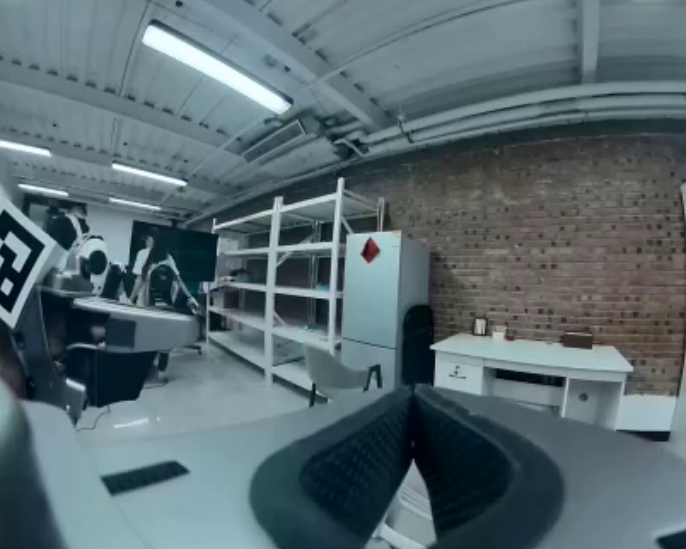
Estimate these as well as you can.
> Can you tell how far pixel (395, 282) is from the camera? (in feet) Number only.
5.7
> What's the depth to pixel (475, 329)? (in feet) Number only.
6.1
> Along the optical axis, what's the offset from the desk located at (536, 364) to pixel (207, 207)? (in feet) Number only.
14.9
